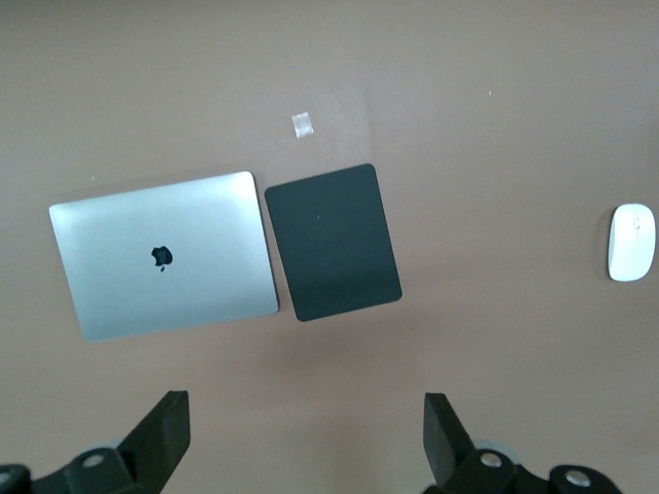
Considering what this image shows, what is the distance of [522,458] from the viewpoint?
63.6cm

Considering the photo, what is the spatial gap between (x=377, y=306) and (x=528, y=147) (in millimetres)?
314

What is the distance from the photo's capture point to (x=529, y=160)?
565 millimetres

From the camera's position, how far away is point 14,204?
0.58 metres

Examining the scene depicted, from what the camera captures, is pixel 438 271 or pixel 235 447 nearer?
pixel 438 271

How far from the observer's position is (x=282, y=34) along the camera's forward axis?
0.54m

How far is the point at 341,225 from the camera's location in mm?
581

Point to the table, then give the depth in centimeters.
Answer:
[305,411], 62.8 centimeters

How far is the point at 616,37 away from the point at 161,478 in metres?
0.70

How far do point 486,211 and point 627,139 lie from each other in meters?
0.22

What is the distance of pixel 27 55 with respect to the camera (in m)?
0.55

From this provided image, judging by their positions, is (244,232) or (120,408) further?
(120,408)

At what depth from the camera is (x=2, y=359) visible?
2.035 ft

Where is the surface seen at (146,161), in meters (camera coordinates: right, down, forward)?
(-0.267, -0.130, 0.571)

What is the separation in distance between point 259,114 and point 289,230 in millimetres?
167

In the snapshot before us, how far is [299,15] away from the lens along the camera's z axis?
53.8 centimetres

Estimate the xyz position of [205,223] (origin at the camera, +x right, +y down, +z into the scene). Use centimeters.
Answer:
(-18.3, -4.0, 57.4)

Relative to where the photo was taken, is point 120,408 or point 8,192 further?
point 120,408
